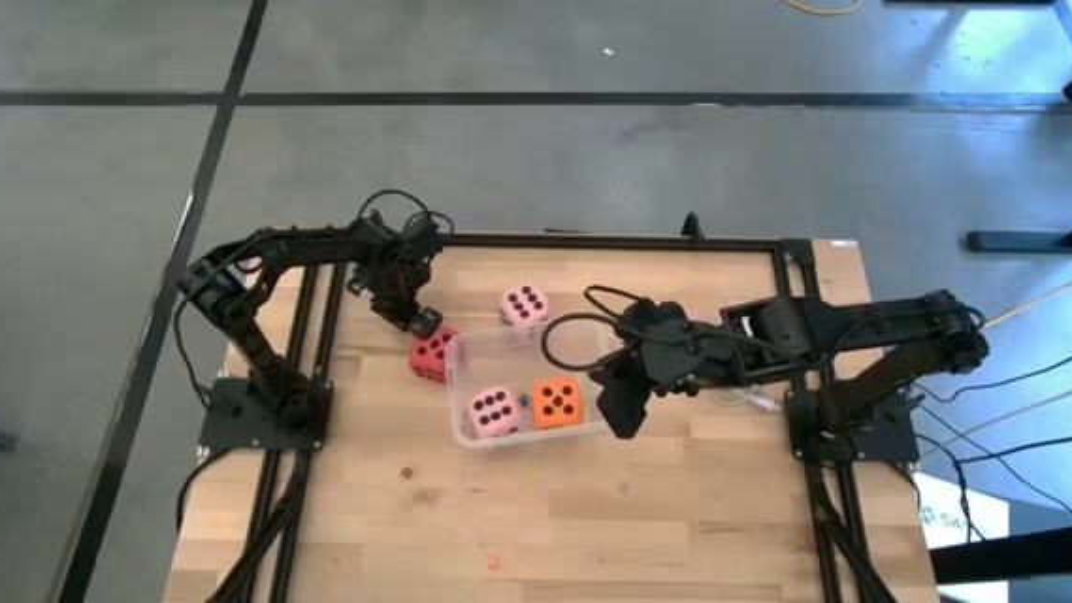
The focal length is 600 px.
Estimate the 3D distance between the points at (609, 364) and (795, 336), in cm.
25.6
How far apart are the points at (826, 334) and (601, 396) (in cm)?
23.2
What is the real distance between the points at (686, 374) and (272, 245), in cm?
52.2
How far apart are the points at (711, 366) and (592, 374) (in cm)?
20.6
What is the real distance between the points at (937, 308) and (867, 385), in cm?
24.4
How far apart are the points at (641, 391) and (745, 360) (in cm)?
13.7
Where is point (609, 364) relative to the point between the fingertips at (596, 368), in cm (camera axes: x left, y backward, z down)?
-1.7, 0.2, -0.5
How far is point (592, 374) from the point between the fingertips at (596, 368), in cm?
2.1
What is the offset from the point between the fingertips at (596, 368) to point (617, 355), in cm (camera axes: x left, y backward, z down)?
-2.4, 1.8, -1.7
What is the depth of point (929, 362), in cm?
70.0
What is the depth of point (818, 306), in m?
0.591
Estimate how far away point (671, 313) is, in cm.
73.0
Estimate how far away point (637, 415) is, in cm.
66.2
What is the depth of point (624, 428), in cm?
65.3
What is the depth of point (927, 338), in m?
0.624
